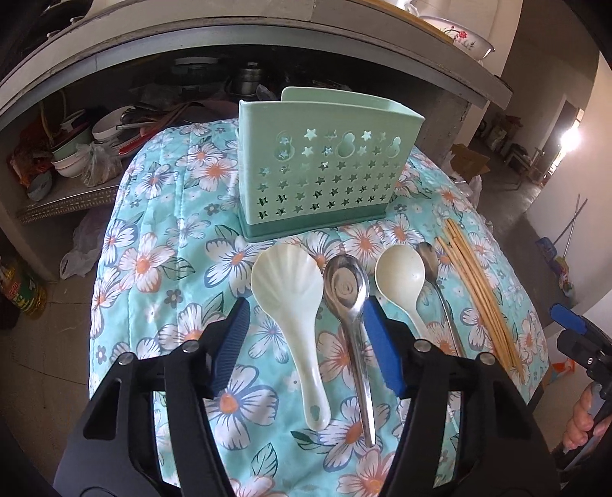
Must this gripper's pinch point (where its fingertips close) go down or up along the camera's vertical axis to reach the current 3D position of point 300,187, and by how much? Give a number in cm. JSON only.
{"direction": "up", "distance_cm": 8.8}

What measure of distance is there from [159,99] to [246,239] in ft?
2.14

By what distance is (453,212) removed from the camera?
1.081 feet

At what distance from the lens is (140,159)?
0.30 meters

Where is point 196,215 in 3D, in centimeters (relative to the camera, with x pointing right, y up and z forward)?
(-12.1, 3.0, 23.6)

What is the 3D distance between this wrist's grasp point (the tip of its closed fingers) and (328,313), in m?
0.09

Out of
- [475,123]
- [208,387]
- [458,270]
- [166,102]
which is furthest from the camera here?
[475,123]

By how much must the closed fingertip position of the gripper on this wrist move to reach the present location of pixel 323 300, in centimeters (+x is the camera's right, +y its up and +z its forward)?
(1.6, -1.9, 8.6)

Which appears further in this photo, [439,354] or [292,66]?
[292,66]

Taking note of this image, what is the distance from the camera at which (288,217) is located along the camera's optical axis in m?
0.24

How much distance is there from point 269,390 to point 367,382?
0.08 meters

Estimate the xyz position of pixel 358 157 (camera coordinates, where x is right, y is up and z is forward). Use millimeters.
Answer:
(50, 84, 216)

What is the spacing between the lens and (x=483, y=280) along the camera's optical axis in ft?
0.82

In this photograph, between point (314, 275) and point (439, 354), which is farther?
point (314, 275)

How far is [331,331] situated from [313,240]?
97 millimetres

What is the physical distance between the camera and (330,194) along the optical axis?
0.793 ft

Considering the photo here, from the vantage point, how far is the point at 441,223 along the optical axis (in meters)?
0.31

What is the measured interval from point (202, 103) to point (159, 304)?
25.67 inches

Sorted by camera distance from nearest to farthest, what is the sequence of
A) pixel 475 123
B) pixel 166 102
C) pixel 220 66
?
pixel 166 102
pixel 220 66
pixel 475 123

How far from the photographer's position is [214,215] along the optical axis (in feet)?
0.81

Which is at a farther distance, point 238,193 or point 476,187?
point 476,187

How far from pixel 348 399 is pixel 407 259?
0.15 meters

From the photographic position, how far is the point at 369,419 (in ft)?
0.48

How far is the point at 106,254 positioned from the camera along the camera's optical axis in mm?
194

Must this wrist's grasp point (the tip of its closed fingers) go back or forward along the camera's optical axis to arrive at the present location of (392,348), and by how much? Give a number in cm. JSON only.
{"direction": "back", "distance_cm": 5.5}

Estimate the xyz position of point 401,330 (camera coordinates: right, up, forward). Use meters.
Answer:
(0.038, -0.035, 0.085)

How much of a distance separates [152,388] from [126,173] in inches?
14.99
